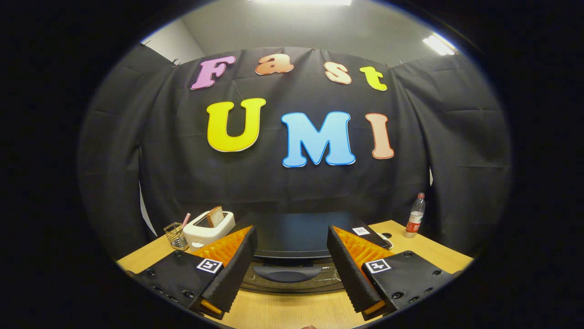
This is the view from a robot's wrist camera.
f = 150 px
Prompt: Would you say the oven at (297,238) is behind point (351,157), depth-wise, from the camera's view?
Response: No.

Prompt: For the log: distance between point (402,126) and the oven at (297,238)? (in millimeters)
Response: Looks like 937 mm.

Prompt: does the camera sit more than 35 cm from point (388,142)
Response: Yes.

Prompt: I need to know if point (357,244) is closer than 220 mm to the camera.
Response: Yes.

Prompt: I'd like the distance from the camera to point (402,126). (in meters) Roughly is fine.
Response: Roughly 0.73 m from the viewpoint.

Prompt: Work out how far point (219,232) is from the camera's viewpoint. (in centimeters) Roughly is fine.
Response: Looks like 34 cm.

